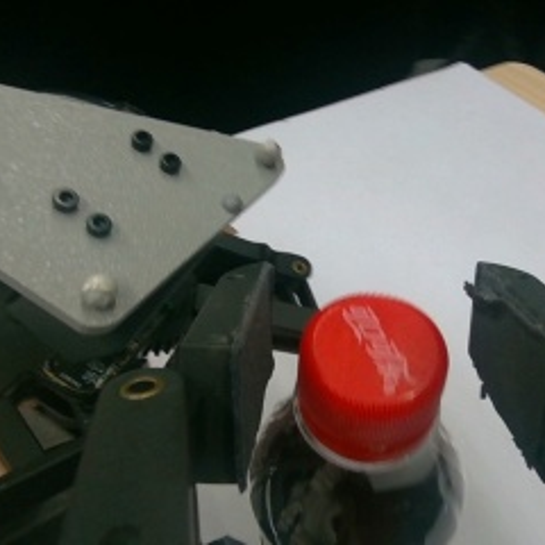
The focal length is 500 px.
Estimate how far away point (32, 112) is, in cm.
7.6
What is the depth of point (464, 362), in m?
0.326
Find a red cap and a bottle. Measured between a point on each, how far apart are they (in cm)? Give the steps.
Red cap: at (373, 346), depth ≈ 8.6 cm
Bottle: at (355, 468), depth ≈ 9.2 cm
Difference in the image plane ≈ 2.4 cm
Depth difference = 9.2 − 8.6 = 0.6 cm
Total distance = √(difference in the image plane² + depth difference²) = √(2.4² + 0.6²) = 2.5 cm
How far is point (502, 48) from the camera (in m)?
1.447
